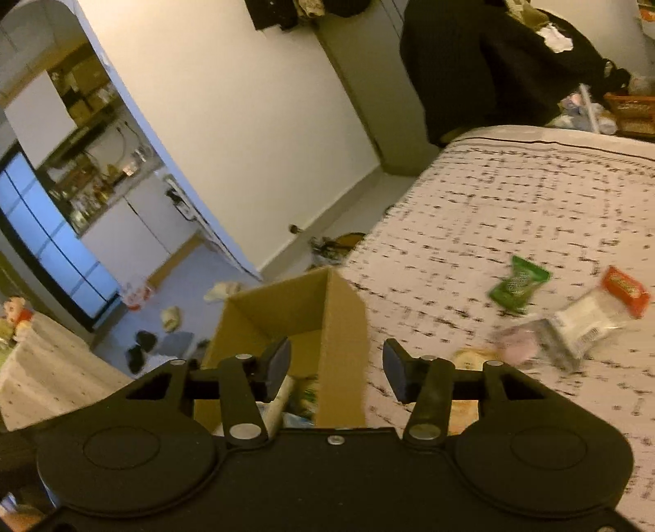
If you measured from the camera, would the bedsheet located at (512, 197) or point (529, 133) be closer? The bedsheet located at (512, 197).
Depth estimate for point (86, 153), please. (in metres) 1.827 meters.
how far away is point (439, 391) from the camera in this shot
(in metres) 0.071 meters.
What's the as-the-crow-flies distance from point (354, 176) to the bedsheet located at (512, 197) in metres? 1.258 meters.
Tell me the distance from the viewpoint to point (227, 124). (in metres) 1.113 meters.
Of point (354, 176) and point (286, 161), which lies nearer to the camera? Point (286, 161).
